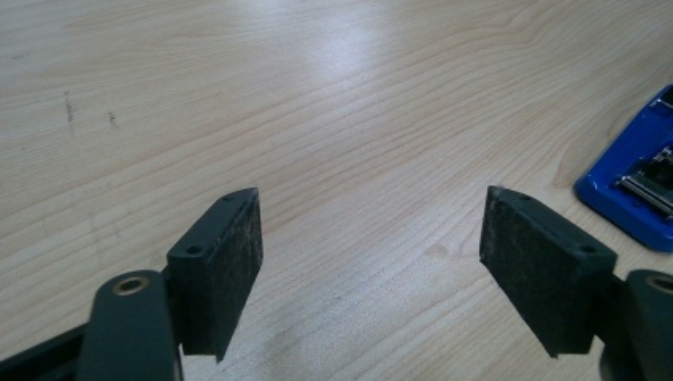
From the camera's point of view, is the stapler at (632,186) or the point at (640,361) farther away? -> The stapler at (632,186)
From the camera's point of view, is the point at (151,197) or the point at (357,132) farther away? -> The point at (357,132)
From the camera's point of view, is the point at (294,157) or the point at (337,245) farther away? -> The point at (294,157)
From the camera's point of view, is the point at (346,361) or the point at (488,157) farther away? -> The point at (488,157)
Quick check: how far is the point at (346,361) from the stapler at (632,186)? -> 0.153m
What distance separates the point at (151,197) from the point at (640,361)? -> 0.182m
